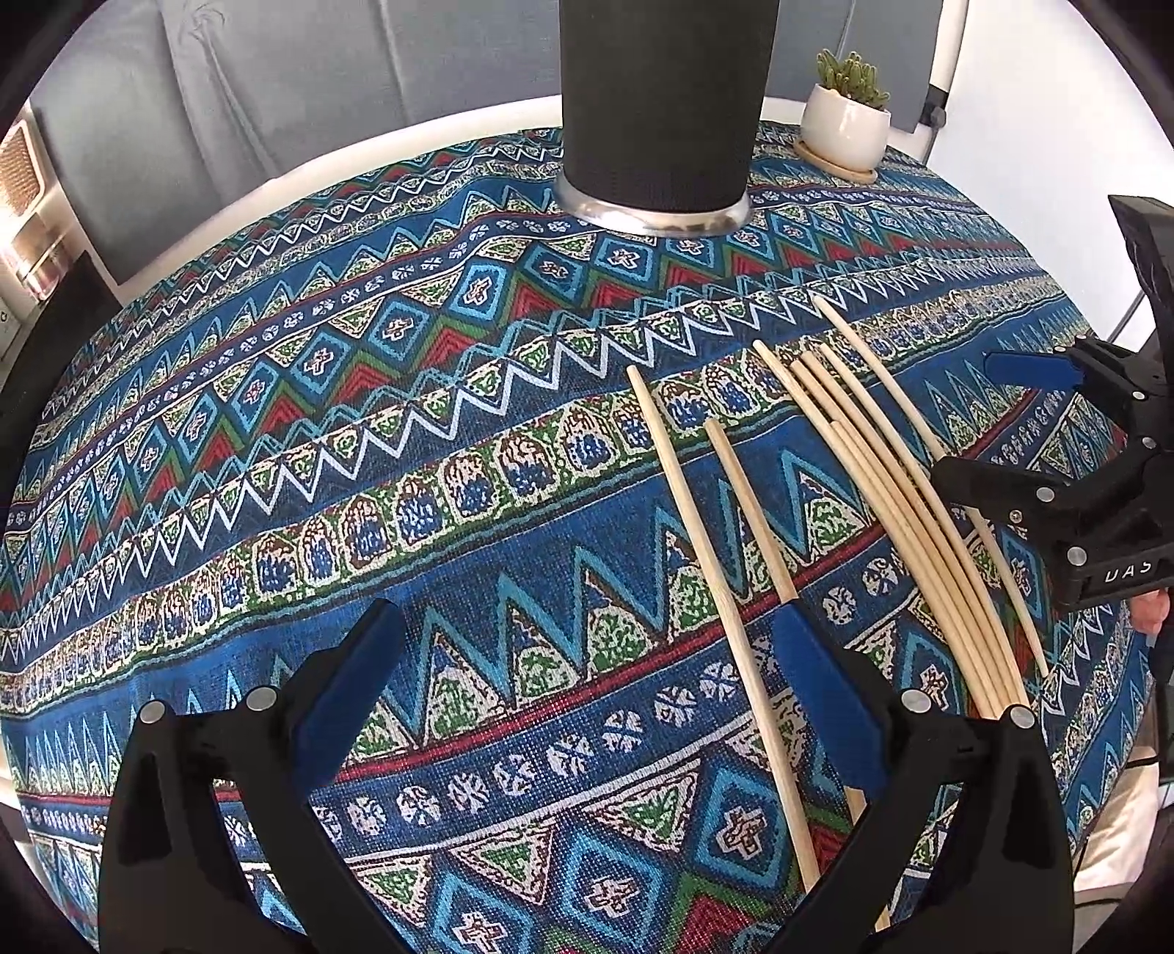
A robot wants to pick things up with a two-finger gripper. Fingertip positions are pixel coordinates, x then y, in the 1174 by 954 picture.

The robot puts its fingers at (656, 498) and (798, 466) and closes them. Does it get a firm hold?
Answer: Yes

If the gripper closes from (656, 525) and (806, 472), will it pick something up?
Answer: Yes

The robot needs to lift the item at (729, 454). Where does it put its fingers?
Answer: [[690, 509], [779, 482]]

